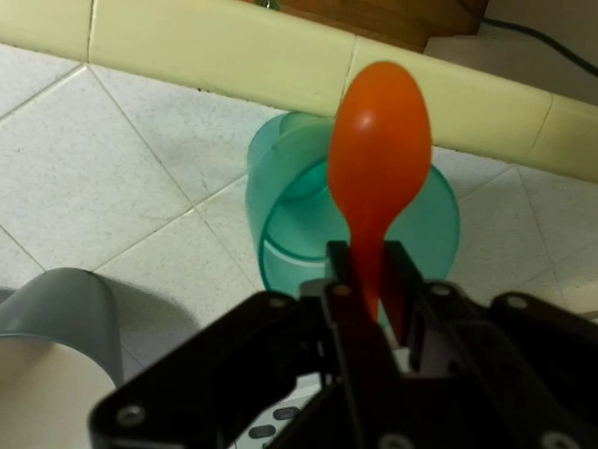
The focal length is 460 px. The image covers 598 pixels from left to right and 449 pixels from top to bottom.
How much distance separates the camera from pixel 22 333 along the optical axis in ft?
0.702

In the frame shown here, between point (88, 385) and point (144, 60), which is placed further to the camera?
point (88, 385)

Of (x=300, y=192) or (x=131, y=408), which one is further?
(x=300, y=192)

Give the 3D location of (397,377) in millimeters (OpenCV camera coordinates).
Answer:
(19, 29, 88)

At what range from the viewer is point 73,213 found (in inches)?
11.59

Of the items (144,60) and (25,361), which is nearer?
(144,60)

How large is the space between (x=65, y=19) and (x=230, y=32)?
92mm

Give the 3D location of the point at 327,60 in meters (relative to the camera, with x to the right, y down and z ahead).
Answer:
(0.018, -0.103, 0.289)

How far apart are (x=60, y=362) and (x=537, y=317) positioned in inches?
12.05

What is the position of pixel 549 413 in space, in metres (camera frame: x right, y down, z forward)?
(0.041, 0.031, 0.076)

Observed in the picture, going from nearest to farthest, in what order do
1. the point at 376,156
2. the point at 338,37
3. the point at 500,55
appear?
the point at 376,156 < the point at 338,37 < the point at 500,55

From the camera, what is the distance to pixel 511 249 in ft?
1.269

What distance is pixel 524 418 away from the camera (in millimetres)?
75

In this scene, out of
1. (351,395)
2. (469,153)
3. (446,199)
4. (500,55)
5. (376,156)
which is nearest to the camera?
(351,395)

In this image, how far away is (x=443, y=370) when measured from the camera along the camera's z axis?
0.345ft

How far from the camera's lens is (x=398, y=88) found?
0.150 metres

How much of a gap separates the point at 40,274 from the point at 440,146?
29.4cm

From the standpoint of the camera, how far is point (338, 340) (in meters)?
0.098

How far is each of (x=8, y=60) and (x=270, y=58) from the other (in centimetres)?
15.0

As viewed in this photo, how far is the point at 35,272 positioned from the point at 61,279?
0.030 metres

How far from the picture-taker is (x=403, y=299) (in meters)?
0.138

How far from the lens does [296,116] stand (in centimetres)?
28.8

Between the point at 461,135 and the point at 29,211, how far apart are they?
29.7 centimetres
